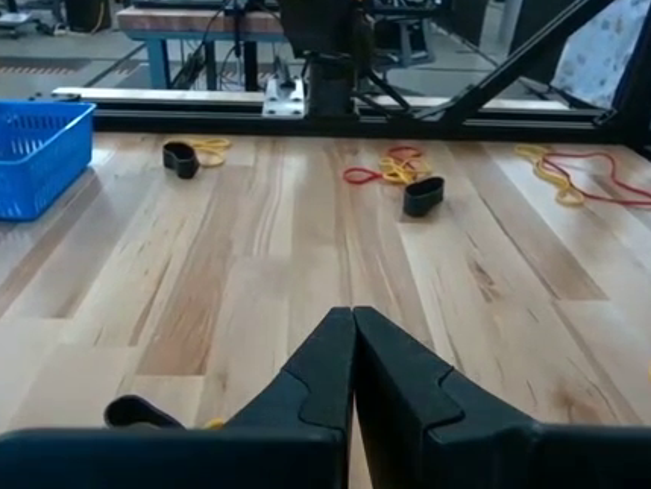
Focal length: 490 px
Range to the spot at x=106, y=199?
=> 17.0 in
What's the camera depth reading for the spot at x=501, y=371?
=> 11.0 in
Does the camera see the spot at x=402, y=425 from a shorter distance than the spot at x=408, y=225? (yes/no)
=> Yes
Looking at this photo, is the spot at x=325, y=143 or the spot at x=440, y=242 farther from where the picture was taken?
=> The spot at x=325, y=143
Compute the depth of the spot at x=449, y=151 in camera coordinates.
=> 22.1 in
